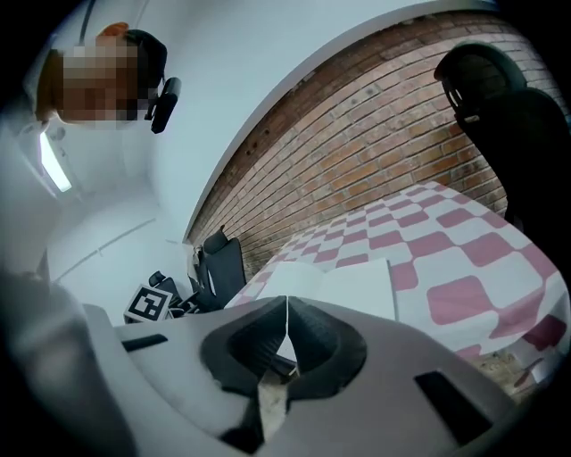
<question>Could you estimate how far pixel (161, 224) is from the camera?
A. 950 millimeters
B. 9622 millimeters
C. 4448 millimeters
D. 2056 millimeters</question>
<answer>D. 2056 millimeters</answer>
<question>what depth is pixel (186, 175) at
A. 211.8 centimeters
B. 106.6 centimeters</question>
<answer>B. 106.6 centimeters</answer>
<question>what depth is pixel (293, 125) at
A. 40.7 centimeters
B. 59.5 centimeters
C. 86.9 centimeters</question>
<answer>B. 59.5 centimeters</answer>
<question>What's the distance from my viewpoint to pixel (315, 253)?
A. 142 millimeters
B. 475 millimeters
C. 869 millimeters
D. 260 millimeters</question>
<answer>B. 475 millimeters</answer>
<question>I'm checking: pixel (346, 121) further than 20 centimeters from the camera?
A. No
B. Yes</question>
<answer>B. Yes</answer>
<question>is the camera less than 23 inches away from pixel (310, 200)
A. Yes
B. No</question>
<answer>B. No</answer>
